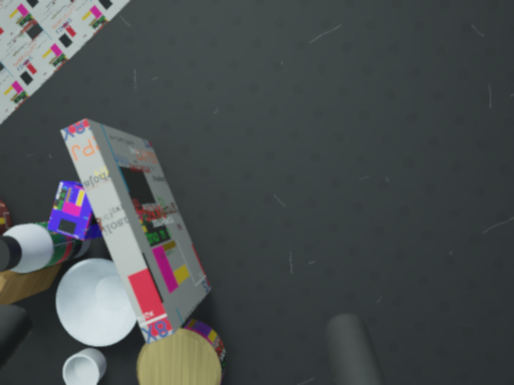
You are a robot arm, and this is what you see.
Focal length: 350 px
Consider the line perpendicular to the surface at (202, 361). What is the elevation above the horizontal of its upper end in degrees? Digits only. 90
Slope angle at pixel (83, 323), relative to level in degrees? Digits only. 55
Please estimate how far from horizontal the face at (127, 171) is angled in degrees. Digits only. 90
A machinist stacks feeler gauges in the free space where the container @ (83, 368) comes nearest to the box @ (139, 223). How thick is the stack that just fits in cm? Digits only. 12
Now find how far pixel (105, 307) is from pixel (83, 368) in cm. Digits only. 7
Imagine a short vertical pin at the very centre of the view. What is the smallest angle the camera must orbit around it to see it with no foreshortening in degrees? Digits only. 85
